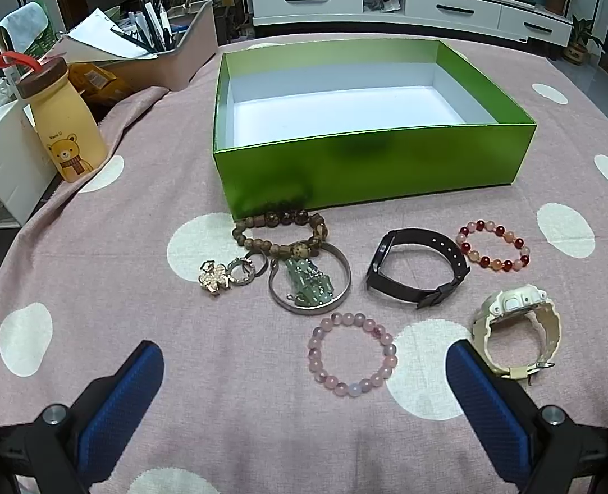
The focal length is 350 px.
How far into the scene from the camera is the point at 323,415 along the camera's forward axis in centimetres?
18.9

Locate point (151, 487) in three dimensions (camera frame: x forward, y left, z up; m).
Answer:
(0.158, 0.094, -0.148)

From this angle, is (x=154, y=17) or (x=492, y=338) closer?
(x=492, y=338)

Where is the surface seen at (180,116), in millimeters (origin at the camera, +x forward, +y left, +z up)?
(400, 158, 167)

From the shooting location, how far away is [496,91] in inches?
11.21

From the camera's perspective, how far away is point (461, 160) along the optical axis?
0.866ft

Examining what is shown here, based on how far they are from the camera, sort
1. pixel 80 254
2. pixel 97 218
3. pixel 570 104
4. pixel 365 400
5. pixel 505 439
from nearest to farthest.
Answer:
1. pixel 505 439
2. pixel 365 400
3. pixel 80 254
4. pixel 97 218
5. pixel 570 104

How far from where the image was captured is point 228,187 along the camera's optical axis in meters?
0.253

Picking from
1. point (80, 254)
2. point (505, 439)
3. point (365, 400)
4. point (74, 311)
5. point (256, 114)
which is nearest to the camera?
point (505, 439)

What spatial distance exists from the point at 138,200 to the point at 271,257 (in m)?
0.155

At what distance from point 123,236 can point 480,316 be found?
11.62 inches

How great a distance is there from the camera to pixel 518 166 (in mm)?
279

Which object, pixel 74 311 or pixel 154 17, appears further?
pixel 154 17

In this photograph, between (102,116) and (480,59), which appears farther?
(480,59)

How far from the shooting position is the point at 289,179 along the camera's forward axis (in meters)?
0.256

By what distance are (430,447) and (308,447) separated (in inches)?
2.87

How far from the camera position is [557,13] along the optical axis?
4.637 ft

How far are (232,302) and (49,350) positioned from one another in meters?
0.162

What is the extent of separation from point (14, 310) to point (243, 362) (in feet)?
0.760

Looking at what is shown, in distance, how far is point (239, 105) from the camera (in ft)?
1.297

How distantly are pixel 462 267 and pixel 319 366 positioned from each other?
12.3 centimetres

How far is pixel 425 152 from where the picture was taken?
0.828 ft

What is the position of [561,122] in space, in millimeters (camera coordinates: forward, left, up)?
(376, -376, 180)
